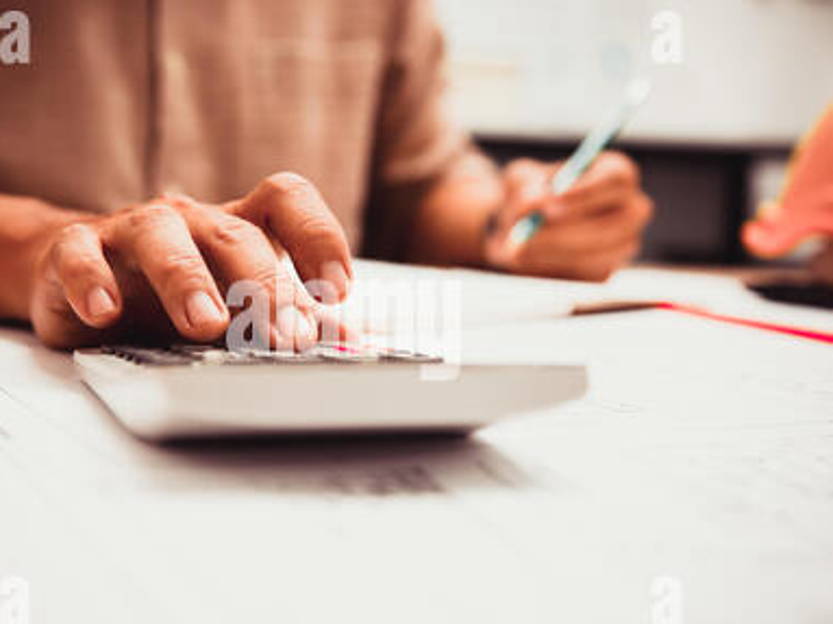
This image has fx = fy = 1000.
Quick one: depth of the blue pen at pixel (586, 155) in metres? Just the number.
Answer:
0.54
